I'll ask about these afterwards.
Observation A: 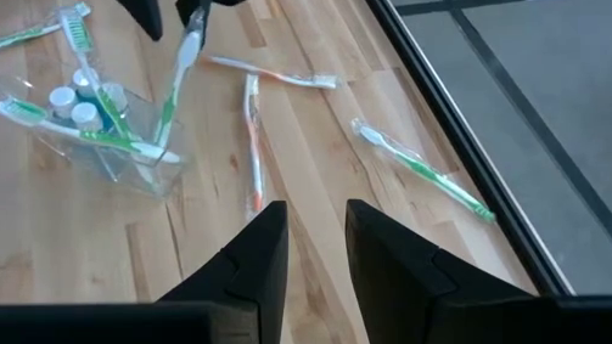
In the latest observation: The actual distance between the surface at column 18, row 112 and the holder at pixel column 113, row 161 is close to 4.2 in.
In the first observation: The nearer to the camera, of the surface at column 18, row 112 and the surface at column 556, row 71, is the surface at column 18, row 112.
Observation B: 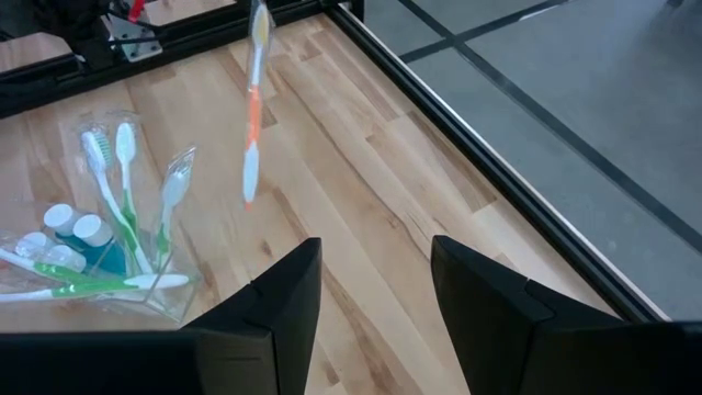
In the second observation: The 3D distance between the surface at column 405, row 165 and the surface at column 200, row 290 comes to 11.0 in.
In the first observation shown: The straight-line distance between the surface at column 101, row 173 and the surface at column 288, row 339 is 10.4 in.
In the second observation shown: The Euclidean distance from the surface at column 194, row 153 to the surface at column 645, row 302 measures 21.0 in.
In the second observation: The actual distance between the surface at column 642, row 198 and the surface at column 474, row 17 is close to 51.6 in.
